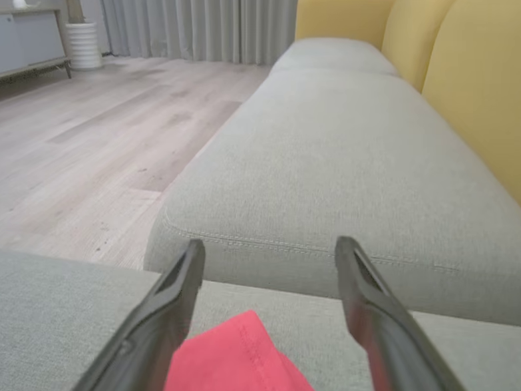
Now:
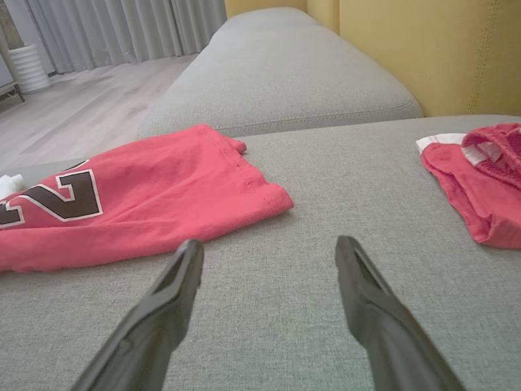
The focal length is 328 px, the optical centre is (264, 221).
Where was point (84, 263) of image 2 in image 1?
out of view
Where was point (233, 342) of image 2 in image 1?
out of view
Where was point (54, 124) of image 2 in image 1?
[91, 113]
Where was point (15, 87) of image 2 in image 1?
[65, 62]
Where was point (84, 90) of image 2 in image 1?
[133, 80]
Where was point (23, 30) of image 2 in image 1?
[87, 6]
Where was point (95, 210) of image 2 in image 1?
out of view
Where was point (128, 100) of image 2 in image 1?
[174, 103]
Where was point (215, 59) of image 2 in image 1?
[280, 108]
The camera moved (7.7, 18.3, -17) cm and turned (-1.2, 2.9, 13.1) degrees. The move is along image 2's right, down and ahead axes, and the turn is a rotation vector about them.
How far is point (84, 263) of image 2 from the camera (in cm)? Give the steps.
Same point in image 1: out of view, so can't triangulate
Depth by eye: about 22.5 cm
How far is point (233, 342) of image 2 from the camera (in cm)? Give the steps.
Same point in image 1: out of view, so can't triangulate
Depth by eye: about 17.7 cm
